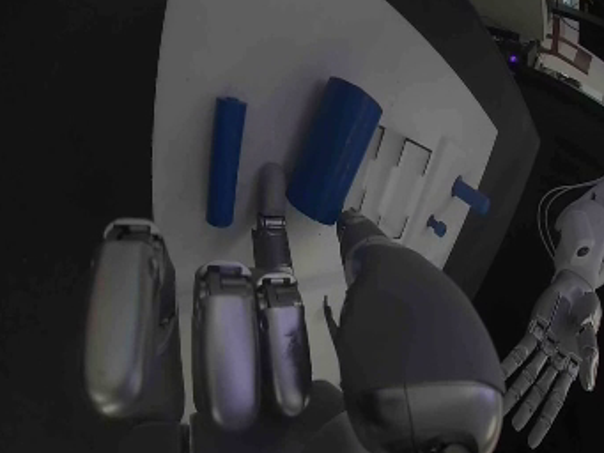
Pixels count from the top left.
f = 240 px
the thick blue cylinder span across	3.2 cm
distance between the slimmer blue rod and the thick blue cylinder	5.1 cm
